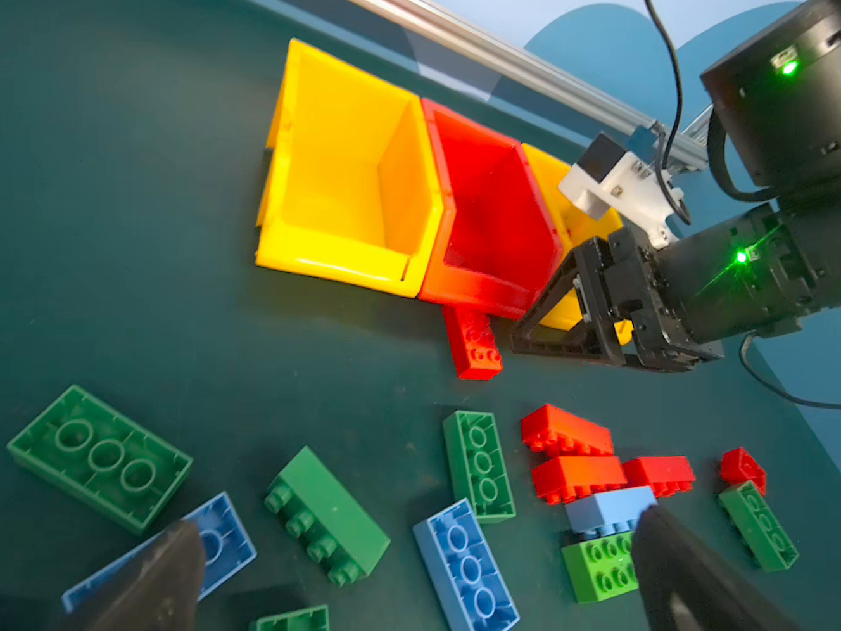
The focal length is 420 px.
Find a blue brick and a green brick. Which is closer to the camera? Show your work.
Blue brick: pixel (476, 600), depth ≈ 23.6 cm
Green brick: pixel (83, 447), depth ≈ 18.4 cm
Compare the depths: 18.4 < 23.6
Closer: green brick
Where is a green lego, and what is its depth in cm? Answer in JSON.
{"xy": [472, 436], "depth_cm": 29.3}
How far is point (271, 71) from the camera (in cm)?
43.1
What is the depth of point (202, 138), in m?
0.34
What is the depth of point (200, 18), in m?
0.42
